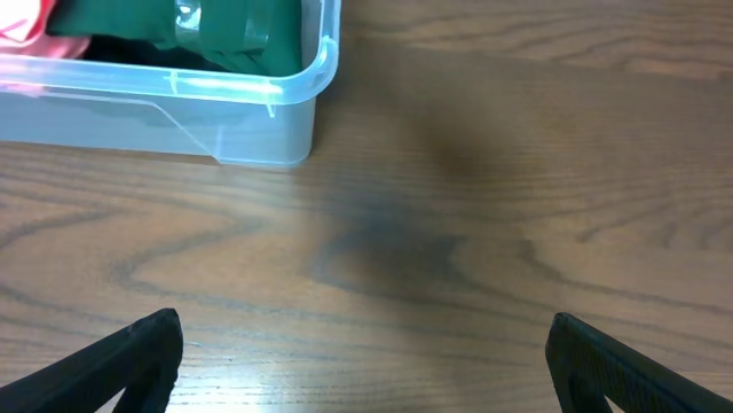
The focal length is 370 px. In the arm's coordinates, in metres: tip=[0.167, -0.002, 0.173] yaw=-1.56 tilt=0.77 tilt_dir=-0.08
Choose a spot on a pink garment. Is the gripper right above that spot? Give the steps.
Pink garment: at (26, 40)
Going straight down, the gripper lands at: (341, 336)
Offset right in the image ~ -0.159 m
Offset up in the image ~ 0.133 m
Image right, in the arm's axes = (cos(yaw), sin(yaw)) = (cos(-1.56), sin(-1.56)) = (0.011, -1.000)
Image up, in the arm's axes = (-sin(yaw), cos(yaw)) = (1.000, 0.011)
Move = offset right * image right + offset up * image up = -0.159 * (0.011, -1.000) + 0.133 * (1.000, 0.011) = (0.131, 0.160) m
New position = tip + move = (0.167, -0.002) + (0.131, 0.160) = (0.298, 0.158) m
Distance to move = sqrt(0.131**2 + 0.160**2) = 0.207 m
Lined up (within 0.02 m)? 0.207 >= 0.02, so no
